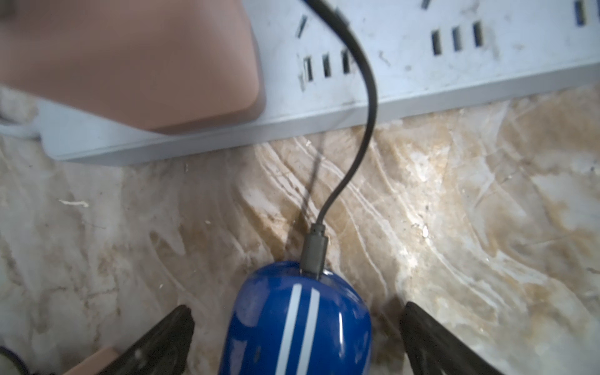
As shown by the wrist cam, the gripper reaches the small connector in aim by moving up.
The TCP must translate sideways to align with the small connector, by 6 mm to the right.
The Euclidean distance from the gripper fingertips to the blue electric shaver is 29 mm.
